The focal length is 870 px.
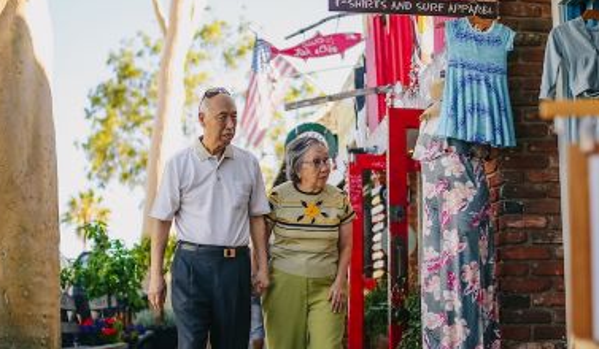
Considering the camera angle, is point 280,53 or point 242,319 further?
point 280,53

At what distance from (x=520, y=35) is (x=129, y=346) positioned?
6.30 m

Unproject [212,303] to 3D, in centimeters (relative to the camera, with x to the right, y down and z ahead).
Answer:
(-53, 78, 522)

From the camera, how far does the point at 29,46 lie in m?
5.88

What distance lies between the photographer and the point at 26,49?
585cm

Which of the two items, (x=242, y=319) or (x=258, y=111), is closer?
(x=242, y=319)

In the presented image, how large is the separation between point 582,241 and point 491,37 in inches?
140

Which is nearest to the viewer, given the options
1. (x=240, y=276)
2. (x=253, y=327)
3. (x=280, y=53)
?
(x=240, y=276)

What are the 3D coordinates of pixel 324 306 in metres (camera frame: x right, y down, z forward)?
(0.16, 0.84, 5.47)

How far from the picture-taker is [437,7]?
18.5 ft

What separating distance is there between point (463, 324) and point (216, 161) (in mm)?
1816

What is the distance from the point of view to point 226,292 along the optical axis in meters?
5.20

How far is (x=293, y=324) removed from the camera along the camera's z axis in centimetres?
546

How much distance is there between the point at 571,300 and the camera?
215cm

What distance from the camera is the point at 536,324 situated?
18.0ft

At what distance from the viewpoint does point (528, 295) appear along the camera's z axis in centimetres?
548

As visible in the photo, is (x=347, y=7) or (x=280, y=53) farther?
(x=280, y=53)

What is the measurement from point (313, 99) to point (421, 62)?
221cm

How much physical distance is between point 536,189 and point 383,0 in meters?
1.55

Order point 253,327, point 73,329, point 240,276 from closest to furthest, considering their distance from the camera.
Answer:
point 240,276, point 73,329, point 253,327

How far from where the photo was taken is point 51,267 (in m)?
5.80

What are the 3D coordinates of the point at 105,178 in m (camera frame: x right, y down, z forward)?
(-6.79, 0.14, 30.46)

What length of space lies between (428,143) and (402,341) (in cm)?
245
